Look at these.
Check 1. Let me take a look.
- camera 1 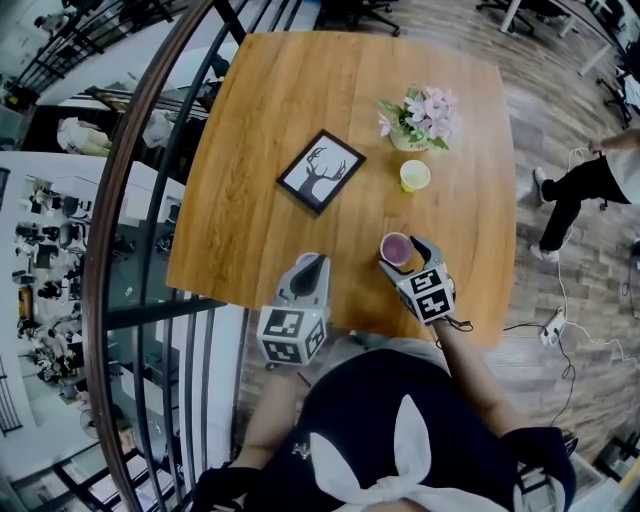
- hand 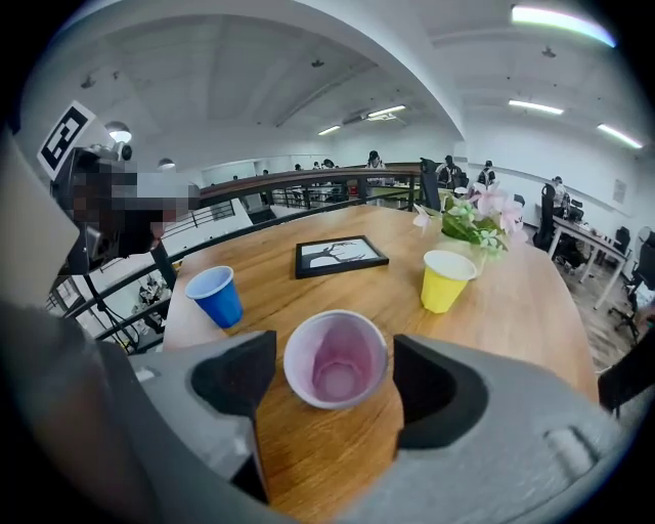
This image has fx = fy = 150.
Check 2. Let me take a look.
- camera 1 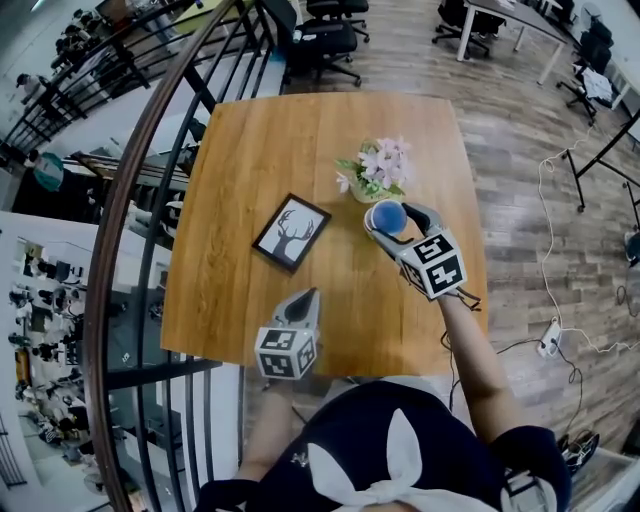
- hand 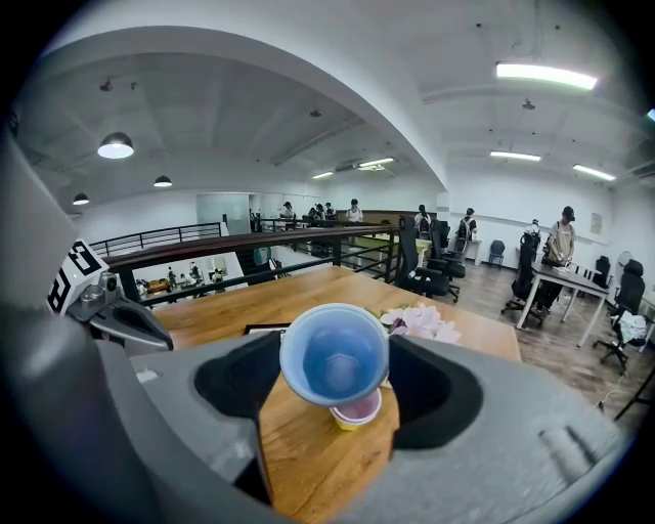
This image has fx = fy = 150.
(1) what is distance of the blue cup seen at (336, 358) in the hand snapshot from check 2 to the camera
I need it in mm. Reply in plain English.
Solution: That's 105 mm.
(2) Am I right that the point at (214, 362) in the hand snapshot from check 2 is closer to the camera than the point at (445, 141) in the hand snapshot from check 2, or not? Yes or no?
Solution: Yes
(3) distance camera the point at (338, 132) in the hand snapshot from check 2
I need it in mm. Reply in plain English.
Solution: I'd say 3268 mm.
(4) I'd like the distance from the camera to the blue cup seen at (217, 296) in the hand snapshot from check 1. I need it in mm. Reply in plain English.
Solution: Looks like 173 mm.
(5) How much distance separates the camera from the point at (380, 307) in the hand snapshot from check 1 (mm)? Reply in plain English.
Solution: 230 mm or so.
